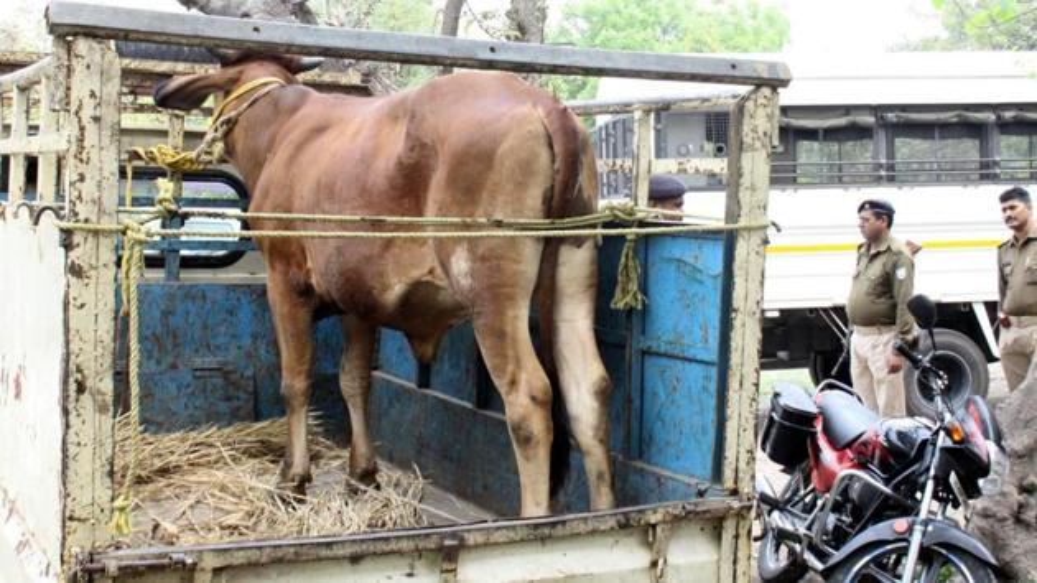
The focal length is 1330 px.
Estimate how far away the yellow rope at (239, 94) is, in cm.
603.5
